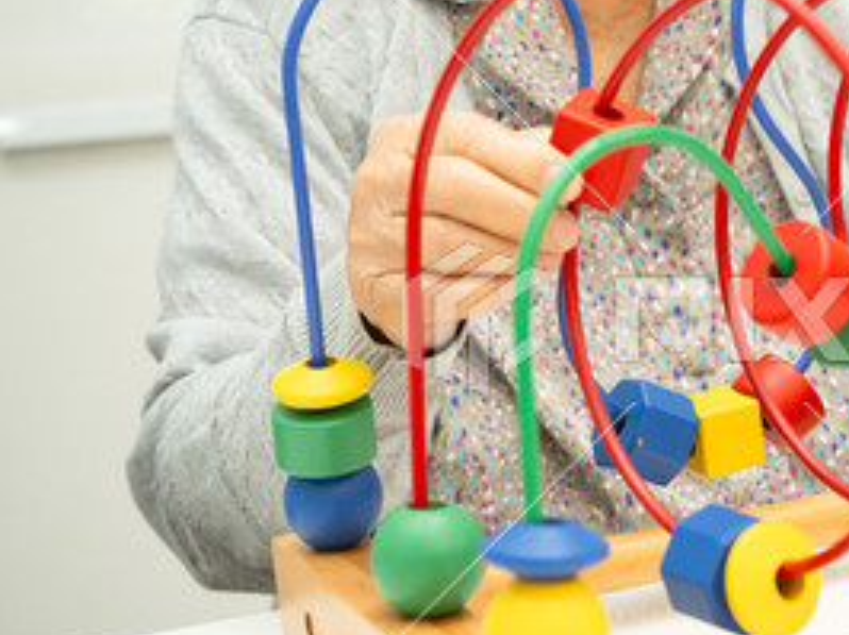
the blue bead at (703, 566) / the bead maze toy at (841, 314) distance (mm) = 112
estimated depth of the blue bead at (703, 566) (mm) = 946
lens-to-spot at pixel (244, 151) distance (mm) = 1395
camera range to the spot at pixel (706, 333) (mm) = 1392
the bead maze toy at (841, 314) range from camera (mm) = 956
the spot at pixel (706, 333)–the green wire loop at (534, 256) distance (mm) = 529
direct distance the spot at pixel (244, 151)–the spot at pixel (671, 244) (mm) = 250
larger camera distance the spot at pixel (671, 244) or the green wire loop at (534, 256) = spot at pixel (671, 244)
